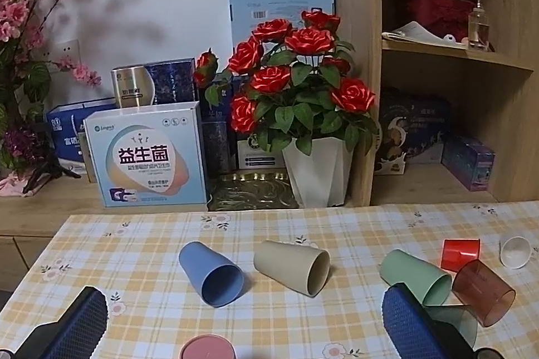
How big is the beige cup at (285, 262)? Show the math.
Physical span ≈ 12.1 cm
Endpoints: (255, 252), (328, 277)
Span in the image = sqrt((328 - 255)^2 + (277 - 252)^2) = 77 px
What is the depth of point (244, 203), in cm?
80.2
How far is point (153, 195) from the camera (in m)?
0.809
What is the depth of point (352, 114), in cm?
59.5
